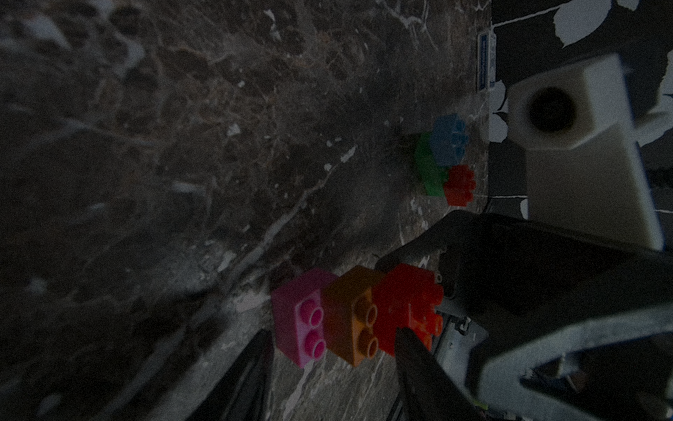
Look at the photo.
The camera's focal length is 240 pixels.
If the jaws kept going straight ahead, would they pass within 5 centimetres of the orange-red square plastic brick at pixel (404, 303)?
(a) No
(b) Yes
b
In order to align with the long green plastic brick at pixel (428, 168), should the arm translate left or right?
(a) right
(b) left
a
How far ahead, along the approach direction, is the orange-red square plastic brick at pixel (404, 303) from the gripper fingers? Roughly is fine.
1 centimetre.
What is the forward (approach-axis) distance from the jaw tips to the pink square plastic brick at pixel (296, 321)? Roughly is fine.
1 centimetre.
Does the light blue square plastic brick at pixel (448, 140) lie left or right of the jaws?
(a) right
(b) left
a
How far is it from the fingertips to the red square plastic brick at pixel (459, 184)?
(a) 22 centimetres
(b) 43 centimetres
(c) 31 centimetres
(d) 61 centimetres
a
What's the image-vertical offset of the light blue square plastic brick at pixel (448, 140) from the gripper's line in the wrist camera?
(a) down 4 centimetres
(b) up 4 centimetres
b
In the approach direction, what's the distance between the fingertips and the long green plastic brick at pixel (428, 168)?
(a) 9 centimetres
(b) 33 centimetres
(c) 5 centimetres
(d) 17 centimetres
d
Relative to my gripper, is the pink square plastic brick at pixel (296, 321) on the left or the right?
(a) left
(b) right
a
